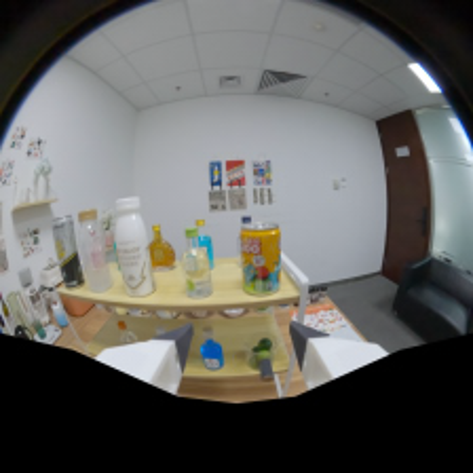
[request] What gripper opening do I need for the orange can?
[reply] 50 millimetres.
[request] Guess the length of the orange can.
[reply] 96 millimetres.
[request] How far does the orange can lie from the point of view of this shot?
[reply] 228 millimetres.
